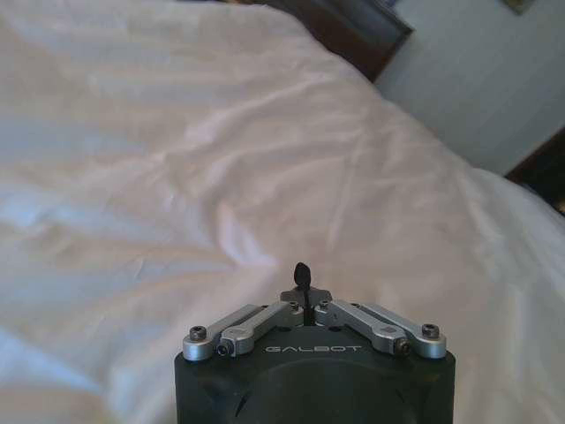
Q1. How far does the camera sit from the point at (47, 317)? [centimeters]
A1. 19.7 centimeters

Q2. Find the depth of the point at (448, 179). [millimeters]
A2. 958 millimeters

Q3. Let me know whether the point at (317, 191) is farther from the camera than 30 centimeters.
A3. yes

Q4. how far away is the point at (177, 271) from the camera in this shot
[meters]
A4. 0.263 meters

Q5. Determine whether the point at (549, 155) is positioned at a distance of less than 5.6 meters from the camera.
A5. yes

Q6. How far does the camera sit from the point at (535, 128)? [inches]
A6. 118.8 inches

